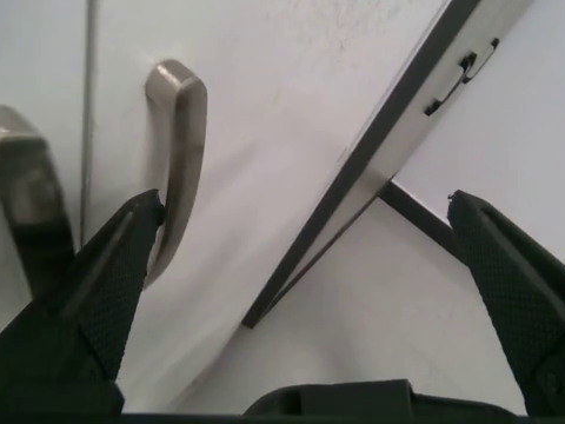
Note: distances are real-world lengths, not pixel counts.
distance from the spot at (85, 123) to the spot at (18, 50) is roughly 3.2 cm
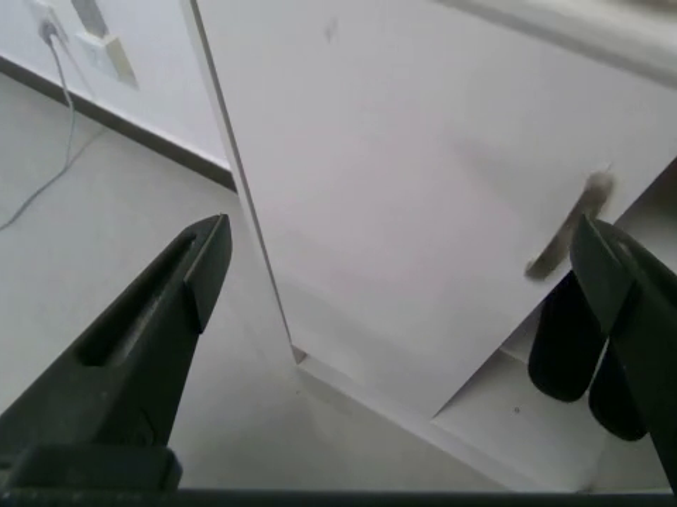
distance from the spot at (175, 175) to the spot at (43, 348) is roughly 47.1 cm
